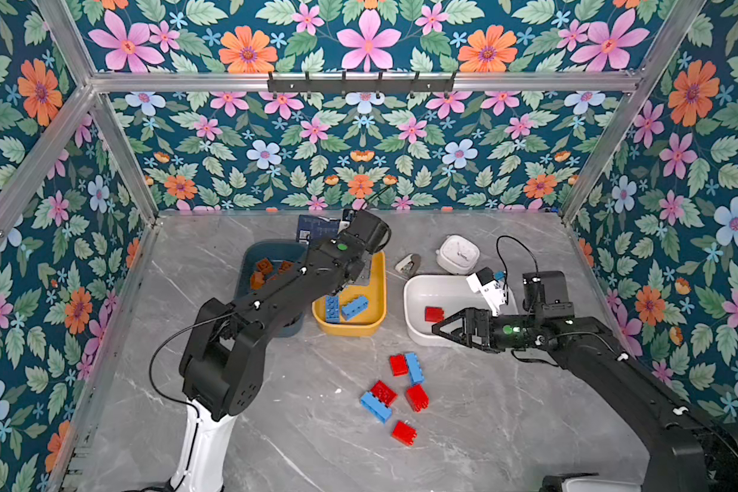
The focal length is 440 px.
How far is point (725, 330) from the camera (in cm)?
77.9
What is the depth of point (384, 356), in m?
0.95
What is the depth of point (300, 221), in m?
1.18
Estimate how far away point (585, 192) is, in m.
1.18
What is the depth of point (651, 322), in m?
0.95
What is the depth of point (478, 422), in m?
0.87
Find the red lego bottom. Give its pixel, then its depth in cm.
(402, 431), 85.3 cm
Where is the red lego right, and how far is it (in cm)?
(414, 394), 88.1 cm
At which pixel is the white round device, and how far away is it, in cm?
(457, 255), 108.8 cm
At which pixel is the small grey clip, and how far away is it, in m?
(408, 265), 1.087 m
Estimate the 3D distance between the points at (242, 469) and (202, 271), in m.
0.49
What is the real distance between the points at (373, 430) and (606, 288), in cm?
70.5
